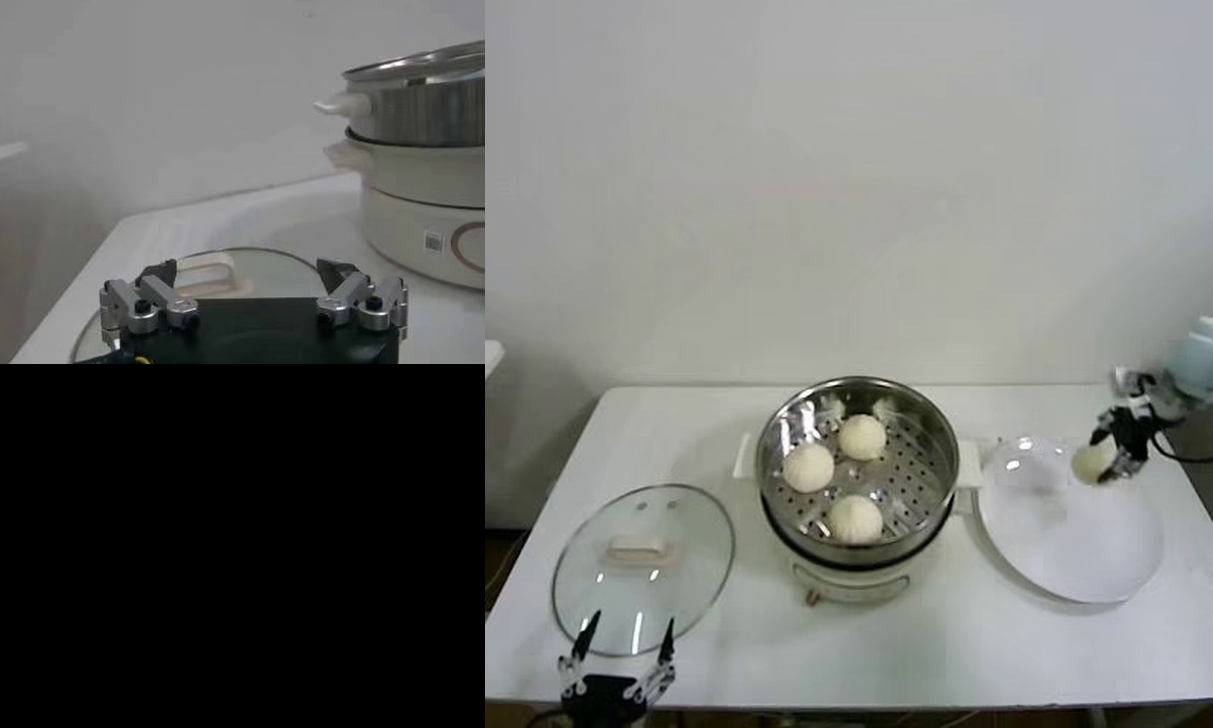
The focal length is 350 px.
Prompt: For the point at 181,211 and the point at 414,303, whose distance to the camera is larger?
A. the point at 414,303
B. the point at 181,211
Response: B.

Prompt: In this picture, how far from the camera is the steamer located at 465,92?
A. 0.288 m
B. 0.145 m
Response: A.

Prompt: What depth would a depth sensor at the camera report for the point at 416,301?
A. 0.735 m
B. 1.572 m
C. 0.344 m
Response: C.

Prompt: What's the spatial distance between the steamer located at 465,92 and the point at 414,303?
A. 0.196 m
B. 0.089 m
C. 0.132 m
D. 0.060 m
Response: A.

Prompt: So how far away from us is the point at 322,129 in this picture?
A. 0.755 m
B. 0.400 m
Response: A.

Prompt: Tell me how much more distant the point at 340,62 is than the point at 380,266.
A. 0.301 m
B. 0.571 m
Response: A.

Prompt: Determine whether the point at 471,229 is located at a distance greater than 0.6 m from the camera.
A. Yes
B. No
Response: B.

